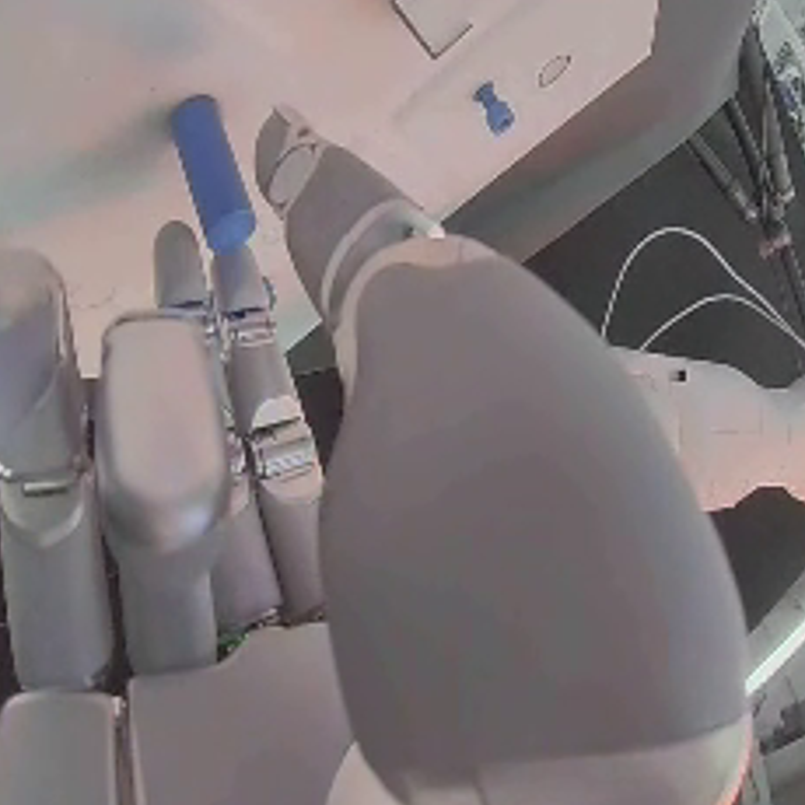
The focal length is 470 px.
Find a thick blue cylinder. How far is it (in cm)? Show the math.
Pixel: (197, 131)
Opposite edges: (187, 99), (236, 245)
Size in pixels = √((236 − 187)² + (245 − 99)²) = 154 px
Physical size ≈ 4.3 cm
Distance = focal length × physical size / size in pixels = 470 × 4.3 / 154 = 13.1 cm
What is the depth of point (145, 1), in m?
0.11
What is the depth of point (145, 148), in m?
0.15
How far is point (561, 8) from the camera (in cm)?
20.0
